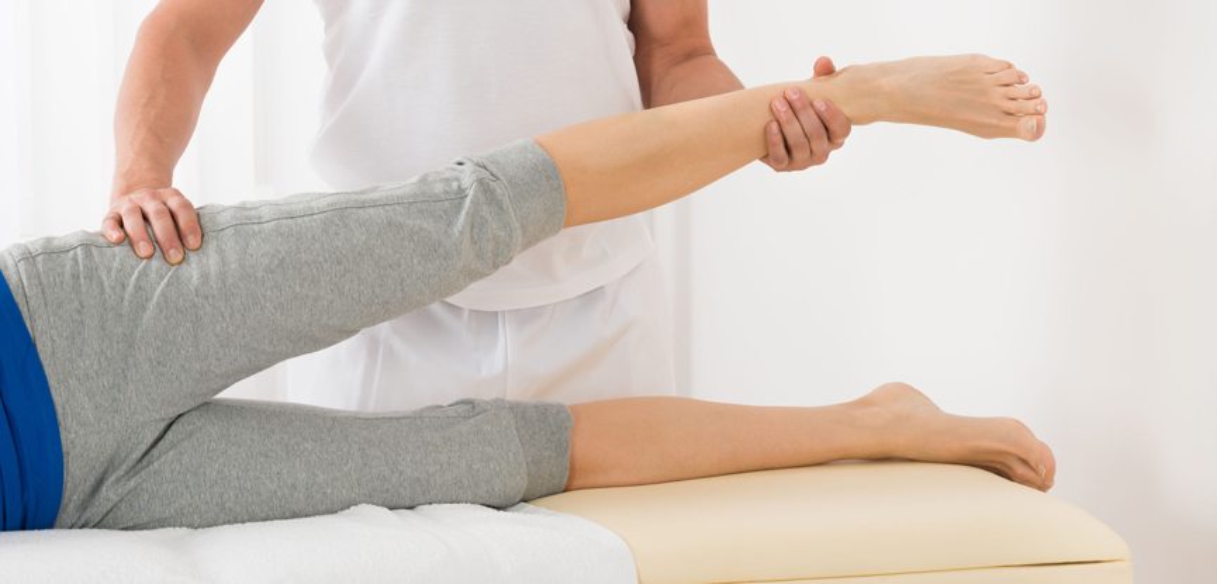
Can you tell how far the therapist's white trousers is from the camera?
Approximately 2.13 m.
